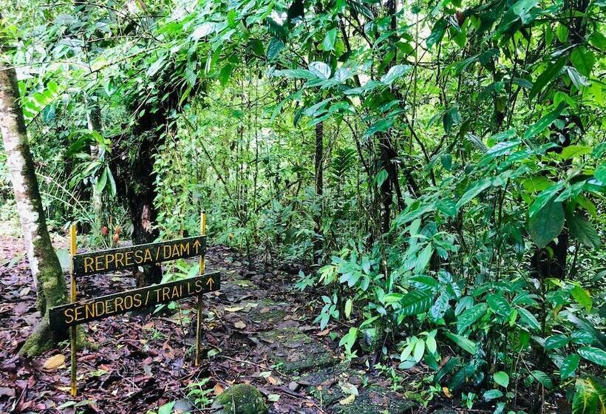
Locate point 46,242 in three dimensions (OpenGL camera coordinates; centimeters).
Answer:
(-199, -27, -297)

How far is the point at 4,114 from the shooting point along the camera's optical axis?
279 centimetres

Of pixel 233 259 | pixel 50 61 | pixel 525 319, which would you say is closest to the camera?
pixel 525 319

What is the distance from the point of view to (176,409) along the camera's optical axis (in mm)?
2592

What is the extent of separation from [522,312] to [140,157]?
342 cm

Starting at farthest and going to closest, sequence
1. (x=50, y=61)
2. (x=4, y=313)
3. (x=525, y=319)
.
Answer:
(x=4, y=313)
(x=50, y=61)
(x=525, y=319)

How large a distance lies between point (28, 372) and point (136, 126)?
2226 millimetres

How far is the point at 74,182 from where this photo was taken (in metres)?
3.69

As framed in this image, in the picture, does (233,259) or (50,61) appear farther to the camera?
(233,259)

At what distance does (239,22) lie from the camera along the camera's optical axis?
2066mm

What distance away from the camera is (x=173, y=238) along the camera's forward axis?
3.70 metres

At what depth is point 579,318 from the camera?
2.22m

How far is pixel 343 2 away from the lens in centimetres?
181

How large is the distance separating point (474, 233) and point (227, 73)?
2.17m

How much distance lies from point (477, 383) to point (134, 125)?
12.0 ft

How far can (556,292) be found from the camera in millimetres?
2207

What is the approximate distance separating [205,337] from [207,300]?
79 cm

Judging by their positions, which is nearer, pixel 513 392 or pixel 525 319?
pixel 525 319

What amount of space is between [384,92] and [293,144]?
9.84ft

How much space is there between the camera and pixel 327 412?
9.17 feet

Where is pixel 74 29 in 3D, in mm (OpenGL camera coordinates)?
(-2082, 1611, -3486)

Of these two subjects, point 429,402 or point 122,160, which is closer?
point 429,402

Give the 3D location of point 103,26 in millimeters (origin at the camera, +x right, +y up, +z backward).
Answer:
(-1639, 1481, -3141)
